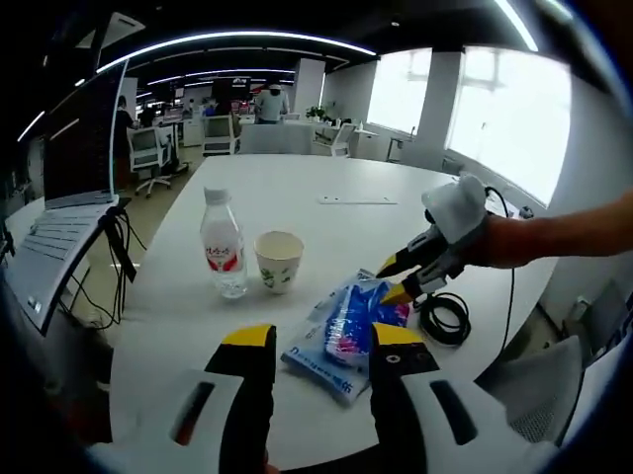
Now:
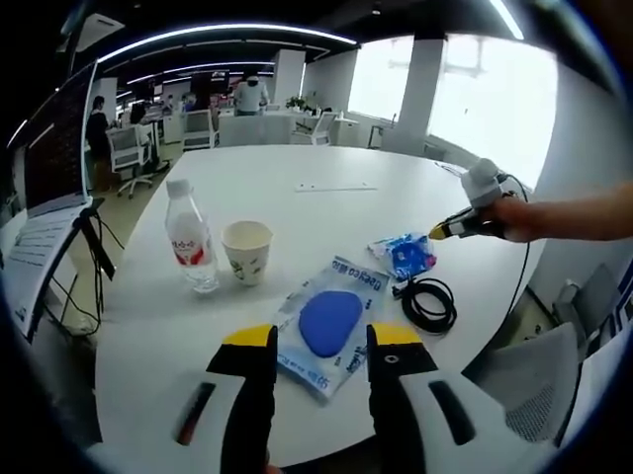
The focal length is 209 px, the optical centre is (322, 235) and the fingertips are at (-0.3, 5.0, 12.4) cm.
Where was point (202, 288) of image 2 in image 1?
[230, 294]
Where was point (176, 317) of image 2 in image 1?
[202, 320]
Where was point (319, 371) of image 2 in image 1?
[344, 376]
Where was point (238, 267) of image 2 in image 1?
[269, 275]
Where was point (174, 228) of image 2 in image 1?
[209, 235]
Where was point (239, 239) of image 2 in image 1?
[272, 249]
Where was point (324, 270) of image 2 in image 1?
[350, 281]
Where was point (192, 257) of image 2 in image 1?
[225, 263]
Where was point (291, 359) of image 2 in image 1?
[318, 365]
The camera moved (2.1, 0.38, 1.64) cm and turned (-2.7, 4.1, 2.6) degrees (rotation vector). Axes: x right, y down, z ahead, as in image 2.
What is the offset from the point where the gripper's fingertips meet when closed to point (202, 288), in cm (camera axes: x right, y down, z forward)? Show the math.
In image 1: (230, 294)
Lens distortion: too large to triangulate
Estimated depth ≈ 26.4 cm
Right of the camera ≈ -17.7 cm
Down from the camera ≈ 7.9 cm
From the fingertips = (right, down, depth) - fingertips = (-17.7, 7.9, 26.4) - (-0.3, 5.0, 12.4) = (-17.4, 2.9, 14.0) cm
Would the fingertips close on that exact spot? no
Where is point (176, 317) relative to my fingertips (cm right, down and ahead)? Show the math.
In image 1: (202, 320)
Lens distortion: too large to triangulate
Estimated depth ≈ 22.4 cm
Right of the camera ≈ -20.5 cm
Down from the camera ≈ 11.5 cm
From the fingertips = (right, down, depth) - fingertips = (-20.5, 11.5, 22.4) - (-0.3, 5.0, 12.4) = (-20.2, 6.5, 10.0) cm
Would the fingertips close on that exact spot? no
